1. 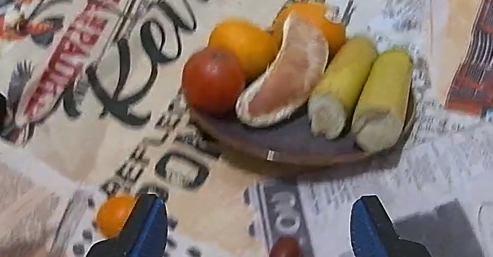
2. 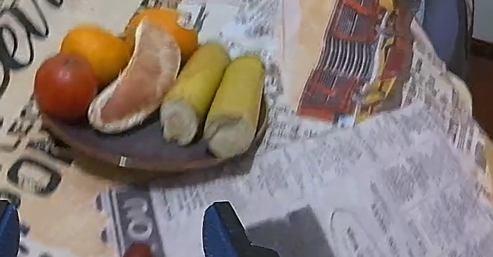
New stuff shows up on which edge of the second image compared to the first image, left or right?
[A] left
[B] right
B
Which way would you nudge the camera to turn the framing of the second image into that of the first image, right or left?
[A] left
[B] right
A
